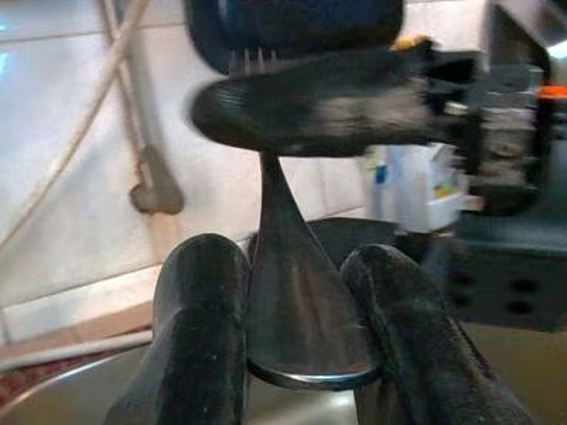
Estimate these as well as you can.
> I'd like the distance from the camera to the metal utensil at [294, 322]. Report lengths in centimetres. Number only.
8.6
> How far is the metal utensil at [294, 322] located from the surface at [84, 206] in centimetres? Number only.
50.9
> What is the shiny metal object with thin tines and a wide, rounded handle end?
a fork
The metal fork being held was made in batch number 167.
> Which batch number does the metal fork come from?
batch 167
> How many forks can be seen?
There is one fork.
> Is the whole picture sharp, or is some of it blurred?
Some of it is blurred, including the black robot part near the top.
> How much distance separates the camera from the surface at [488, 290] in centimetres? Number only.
14.3
